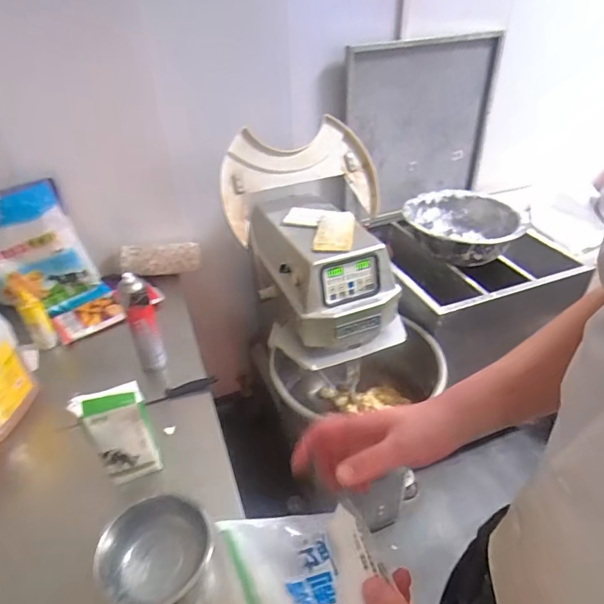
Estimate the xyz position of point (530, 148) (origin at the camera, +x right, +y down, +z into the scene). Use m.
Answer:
(0.993, -0.665, 1.957)

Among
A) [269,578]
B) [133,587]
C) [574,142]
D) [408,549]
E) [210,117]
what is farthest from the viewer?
[574,142]

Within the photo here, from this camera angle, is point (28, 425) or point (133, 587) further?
point (28, 425)

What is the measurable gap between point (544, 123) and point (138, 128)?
5.449ft

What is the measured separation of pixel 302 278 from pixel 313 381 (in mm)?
567

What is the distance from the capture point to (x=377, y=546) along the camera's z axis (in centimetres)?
166.4

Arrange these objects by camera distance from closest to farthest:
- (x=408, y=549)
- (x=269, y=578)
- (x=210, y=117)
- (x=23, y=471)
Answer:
(x=269, y=578) < (x=23, y=471) < (x=210, y=117) < (x=408, y=549)

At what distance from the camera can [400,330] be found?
131.3cm

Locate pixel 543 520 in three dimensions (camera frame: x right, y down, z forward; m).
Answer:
(0.177, 0.160, 0.330)

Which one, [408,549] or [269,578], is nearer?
[269,578]

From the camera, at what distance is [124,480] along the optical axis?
88.1 cm

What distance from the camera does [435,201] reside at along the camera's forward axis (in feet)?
5.889

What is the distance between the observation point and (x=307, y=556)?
1.168 feet

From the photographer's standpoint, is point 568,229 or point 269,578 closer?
point 269,578

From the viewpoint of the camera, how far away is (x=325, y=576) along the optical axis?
1.168 ft

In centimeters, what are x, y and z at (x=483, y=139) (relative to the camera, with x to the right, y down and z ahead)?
(76.2, -68.1, 189.2)

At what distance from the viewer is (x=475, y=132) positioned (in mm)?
1865

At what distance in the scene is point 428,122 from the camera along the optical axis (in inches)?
67.71

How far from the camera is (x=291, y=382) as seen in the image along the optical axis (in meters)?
1.566

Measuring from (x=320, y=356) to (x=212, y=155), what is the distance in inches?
31.97

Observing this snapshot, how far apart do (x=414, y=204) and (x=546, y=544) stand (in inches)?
60.80

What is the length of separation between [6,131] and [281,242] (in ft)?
2.477

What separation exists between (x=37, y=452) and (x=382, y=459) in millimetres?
903
